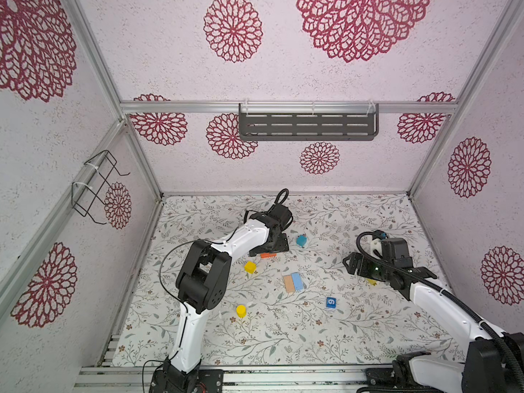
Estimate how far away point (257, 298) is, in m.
0.92
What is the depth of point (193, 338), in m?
0.60
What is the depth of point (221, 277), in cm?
54.8
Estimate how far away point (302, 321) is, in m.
0.87
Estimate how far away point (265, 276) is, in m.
0.97
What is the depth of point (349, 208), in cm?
119.1
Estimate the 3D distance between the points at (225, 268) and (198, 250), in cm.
7.1
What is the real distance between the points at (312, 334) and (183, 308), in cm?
45.0
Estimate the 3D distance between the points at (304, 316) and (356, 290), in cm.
21.3
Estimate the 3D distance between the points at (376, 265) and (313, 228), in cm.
39.7
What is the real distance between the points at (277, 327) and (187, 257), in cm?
43.8
